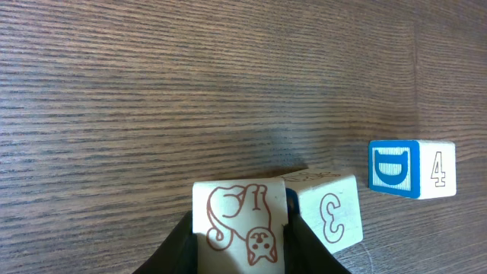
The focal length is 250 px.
For a two-finger grasp, how wide is the cube located at (x=412, y=164)? Reply in plain English.
Around 1 inch across.

Give the depth of the brown cat drawing located at (x=240, y=219) relative to the camera. Reply in plain English.
The brown cat drawing located at (x=240, y=219) sits about 3 inches away.

